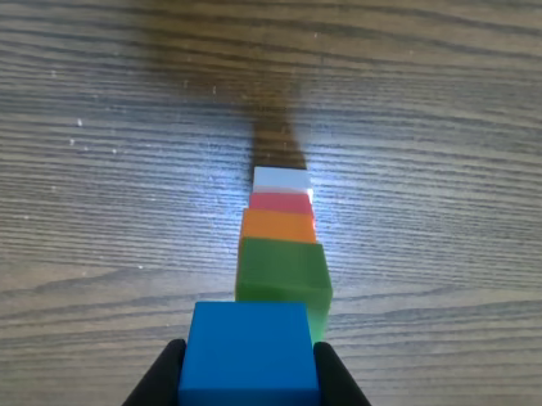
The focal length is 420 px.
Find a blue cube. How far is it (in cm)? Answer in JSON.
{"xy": [247, 391], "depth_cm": 7.5}
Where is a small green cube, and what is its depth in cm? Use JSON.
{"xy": [281, 265], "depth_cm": 12.8}
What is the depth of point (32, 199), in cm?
21.5
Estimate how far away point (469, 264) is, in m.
0.223
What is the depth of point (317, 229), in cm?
21.7
